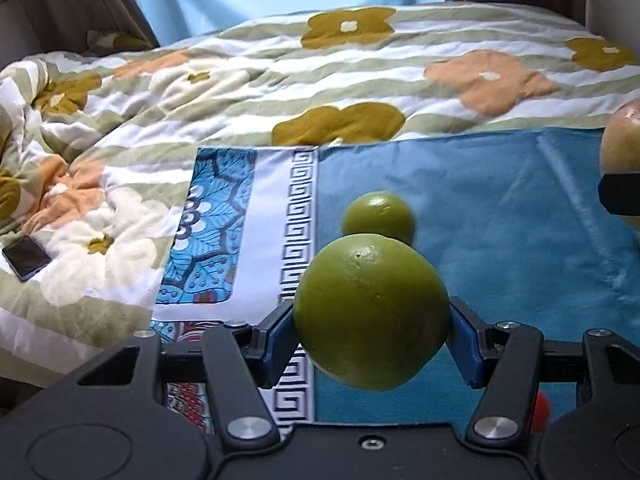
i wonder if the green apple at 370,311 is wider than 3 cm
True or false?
True.

